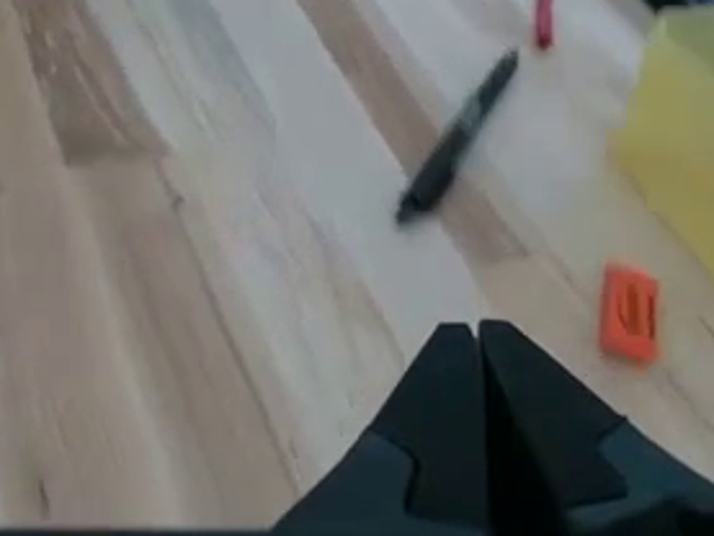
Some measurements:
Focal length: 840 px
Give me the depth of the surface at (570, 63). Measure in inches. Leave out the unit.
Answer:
17.3
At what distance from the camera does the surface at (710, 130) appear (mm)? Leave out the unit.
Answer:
338
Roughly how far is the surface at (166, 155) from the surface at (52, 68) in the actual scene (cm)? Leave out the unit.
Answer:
6.5
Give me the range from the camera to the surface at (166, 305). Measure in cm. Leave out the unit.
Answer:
28.3
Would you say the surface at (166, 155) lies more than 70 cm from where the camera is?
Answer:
no
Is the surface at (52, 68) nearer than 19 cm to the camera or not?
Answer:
no
